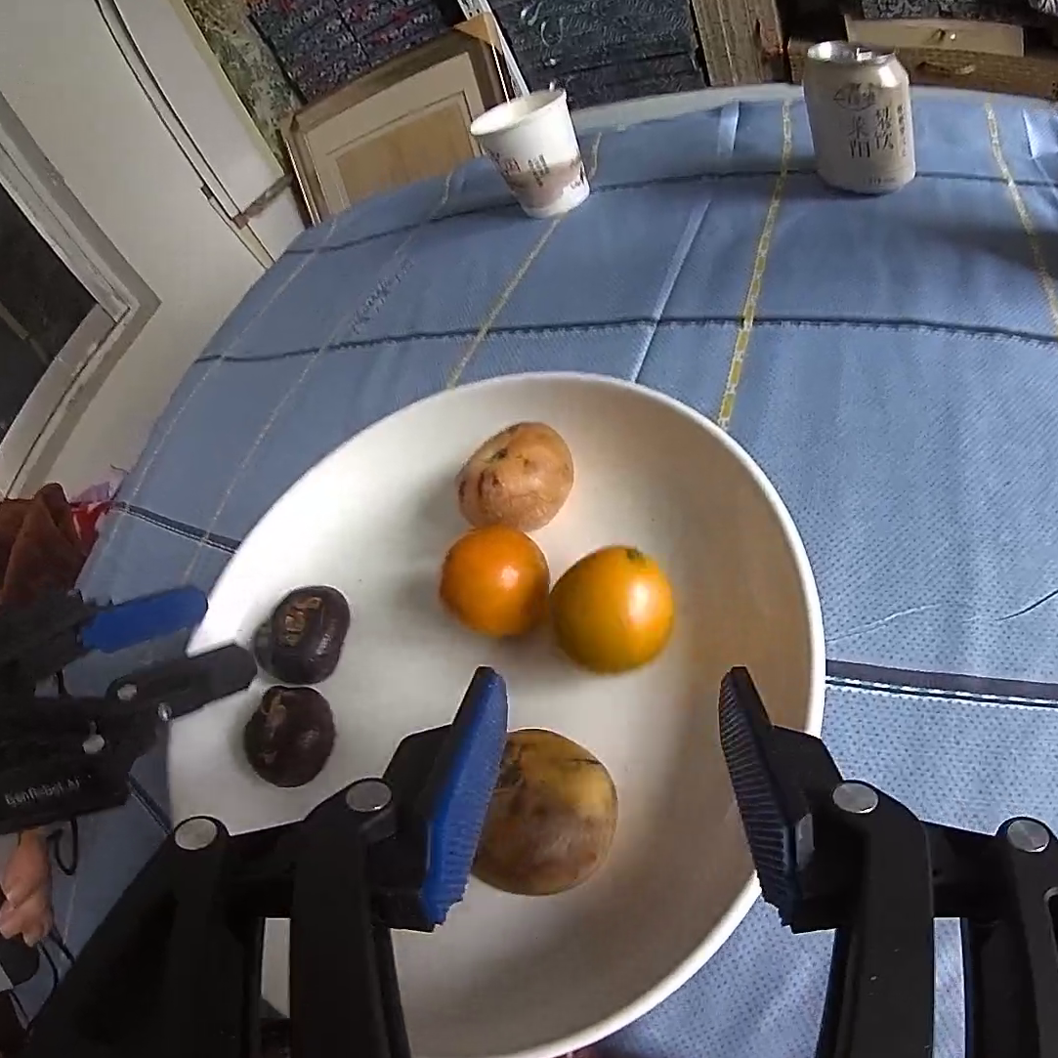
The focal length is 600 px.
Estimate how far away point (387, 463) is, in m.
0.262
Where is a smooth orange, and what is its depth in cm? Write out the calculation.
Location: (613, 611)
Edge pixels: (593, 552), (633, 671)
Size in pixels = √((633 - 593)² + (671 - 552)²) = 126 px
Real size ≈ 3.7 cm
Depth = focal length × real size / size in pixels = 600 × 3.7 / 126 = 17.6 cm
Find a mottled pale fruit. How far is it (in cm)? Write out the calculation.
Location: (515, 477)
Edge pixels: (460, 471), (575, 481)
Size in pixels = √((575 - 460)² + (481 - 471)²) = 115 px
Real size ≈ 4.3 cm
Depth = focal length × real size / size in pixels = 600 × 4.3 / 115 = 22.4 cm
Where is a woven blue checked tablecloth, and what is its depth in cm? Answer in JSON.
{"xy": [1003, 452], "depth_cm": 19.5}
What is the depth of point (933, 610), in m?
0.177
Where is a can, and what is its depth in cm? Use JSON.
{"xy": [867, 117], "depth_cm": 25.8}
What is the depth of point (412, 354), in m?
0.349
